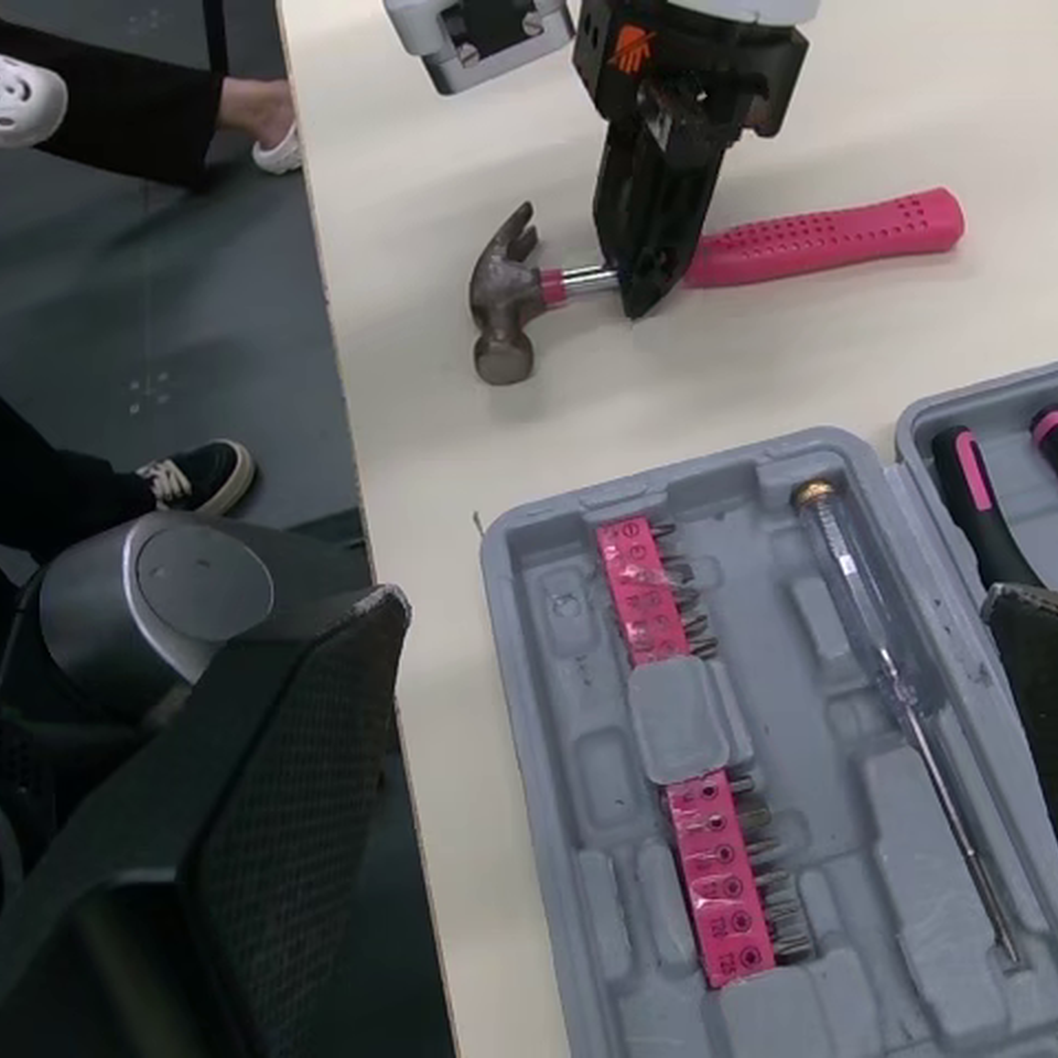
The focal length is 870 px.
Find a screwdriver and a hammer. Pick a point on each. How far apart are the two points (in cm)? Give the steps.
Screwdriver: at (856, 594), depth ≈ 24.1 cm
Hammer: at (512, 292), depth ≈ 30.9 cm
Offset in the image plane ≈ 14.7 cm
Depth offset = 30.9 - 24.1 = 6.8 cm
Straight-line distance = sqrt(offset in the image plane^2 + depth offset^2) = sqrt(14.7^2 + 6.8^2) = 16.2 cm
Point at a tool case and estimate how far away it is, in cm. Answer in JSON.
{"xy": [904, 975], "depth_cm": 19.6}
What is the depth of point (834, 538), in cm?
24.9
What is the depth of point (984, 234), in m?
0.312
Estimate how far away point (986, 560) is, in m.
0.238
